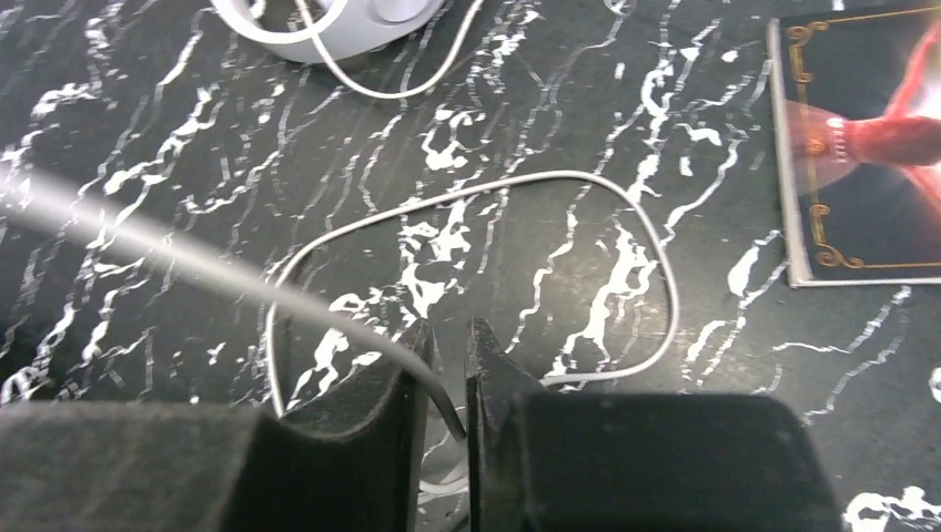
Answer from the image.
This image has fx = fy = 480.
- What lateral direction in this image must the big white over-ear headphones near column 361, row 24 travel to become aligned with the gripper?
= right
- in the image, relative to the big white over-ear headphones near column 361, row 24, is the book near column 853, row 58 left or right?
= right
